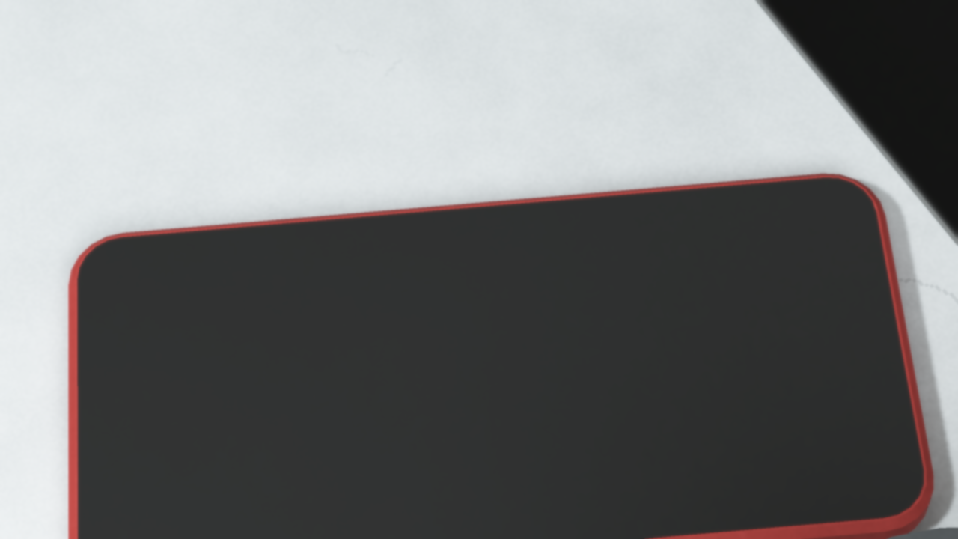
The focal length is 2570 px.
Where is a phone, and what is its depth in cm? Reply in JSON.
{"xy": [503, 372], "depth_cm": 48.6}
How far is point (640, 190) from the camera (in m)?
0.51
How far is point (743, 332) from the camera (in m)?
0.49
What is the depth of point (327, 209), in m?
0.51
